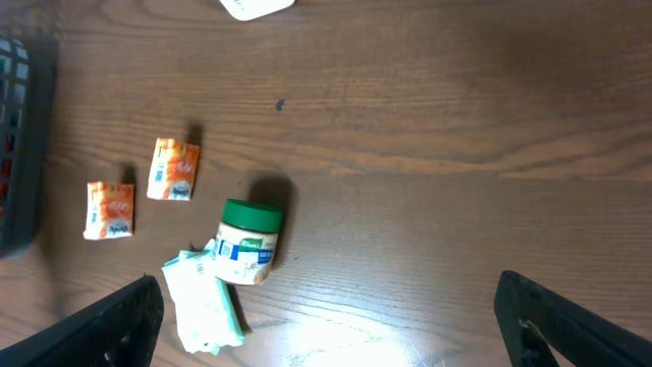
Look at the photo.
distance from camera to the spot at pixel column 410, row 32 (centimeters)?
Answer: Somewhere near 37.9 centimeters.
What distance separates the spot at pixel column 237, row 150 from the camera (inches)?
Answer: 16.9 inches or so.
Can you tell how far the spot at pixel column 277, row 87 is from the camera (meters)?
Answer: The spot at pixel column 277, row 87 sits about 0.421 meters away.
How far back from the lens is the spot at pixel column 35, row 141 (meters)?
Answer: The camera is 0.510 meters from the spot at pixel column 35, row 141.
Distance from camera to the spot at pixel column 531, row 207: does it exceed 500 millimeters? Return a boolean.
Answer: false
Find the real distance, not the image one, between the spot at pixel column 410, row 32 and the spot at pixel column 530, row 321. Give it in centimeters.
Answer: Somewhere around 36.8 centimeters.
